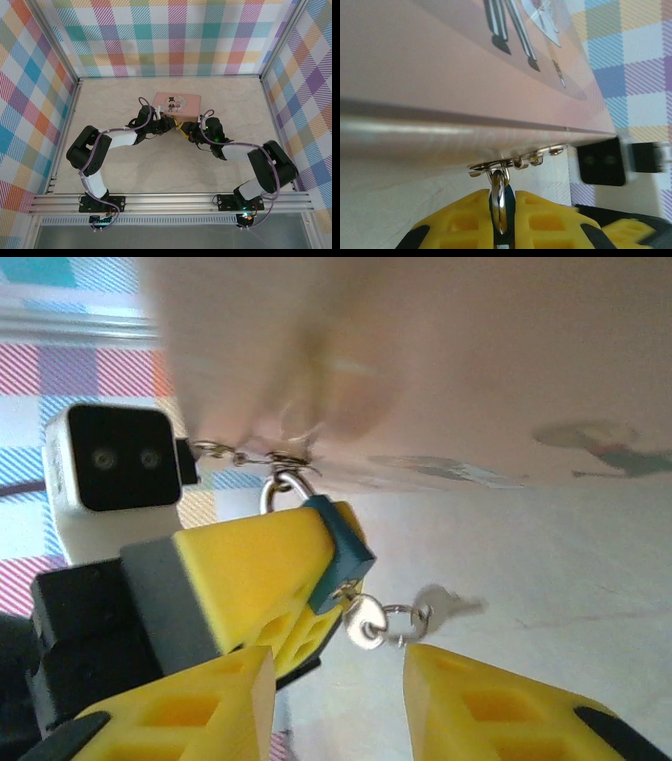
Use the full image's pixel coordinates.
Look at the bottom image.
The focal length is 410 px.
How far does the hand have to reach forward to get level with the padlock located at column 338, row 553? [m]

0.022m

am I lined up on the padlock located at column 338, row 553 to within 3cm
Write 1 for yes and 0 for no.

1

